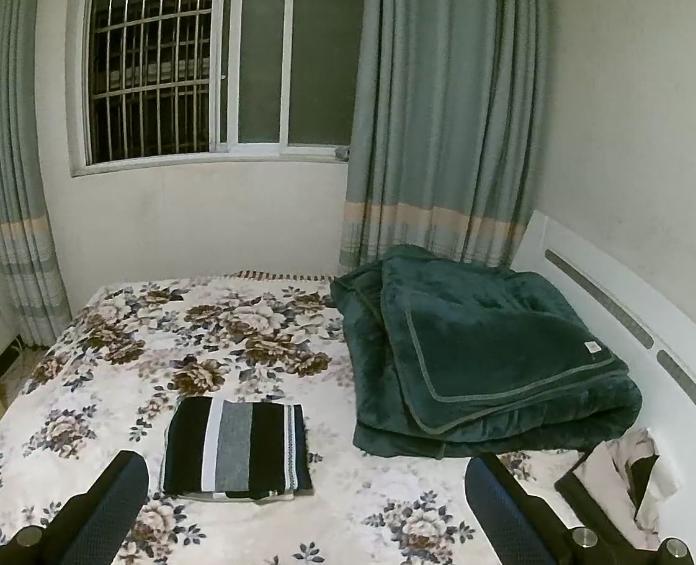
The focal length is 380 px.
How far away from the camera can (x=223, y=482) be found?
0.656 metres

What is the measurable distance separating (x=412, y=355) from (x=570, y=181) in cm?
123.5

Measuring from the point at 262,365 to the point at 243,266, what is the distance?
34.67 inches

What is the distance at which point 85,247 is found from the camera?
173.7 cm

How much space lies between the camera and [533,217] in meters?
1.731

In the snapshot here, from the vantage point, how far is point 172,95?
1.688 m

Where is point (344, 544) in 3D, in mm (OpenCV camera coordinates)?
(5, 511, 627)

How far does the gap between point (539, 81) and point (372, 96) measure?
34.21 inches

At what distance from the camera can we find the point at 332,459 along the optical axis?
806mm

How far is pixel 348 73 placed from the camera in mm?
1639

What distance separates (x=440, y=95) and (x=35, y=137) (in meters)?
2.029

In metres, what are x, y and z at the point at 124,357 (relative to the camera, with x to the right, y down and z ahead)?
(-0.693, 0.217, 1.029)

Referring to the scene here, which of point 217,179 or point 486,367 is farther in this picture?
point 217,179

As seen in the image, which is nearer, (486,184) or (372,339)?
(372,339)

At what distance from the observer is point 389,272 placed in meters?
1.196

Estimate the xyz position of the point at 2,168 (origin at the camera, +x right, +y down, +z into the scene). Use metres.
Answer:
(-1.725, -0.696, 1.307)

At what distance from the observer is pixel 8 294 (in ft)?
5.390

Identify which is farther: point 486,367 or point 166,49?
point 166,49

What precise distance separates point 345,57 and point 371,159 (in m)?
0.549

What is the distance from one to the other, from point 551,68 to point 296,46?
1249 millimetres

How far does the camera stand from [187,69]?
5.379 ft
